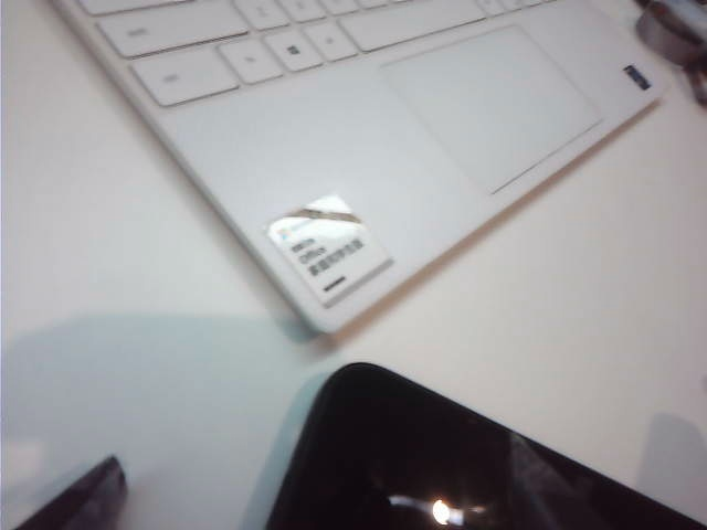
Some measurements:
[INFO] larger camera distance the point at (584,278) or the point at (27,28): the point at (584,278)
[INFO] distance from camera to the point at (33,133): 13.7 cm
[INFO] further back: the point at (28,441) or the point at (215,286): the point at (215,286)
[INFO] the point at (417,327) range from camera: 15.9 cm
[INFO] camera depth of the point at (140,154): 14.7 cm
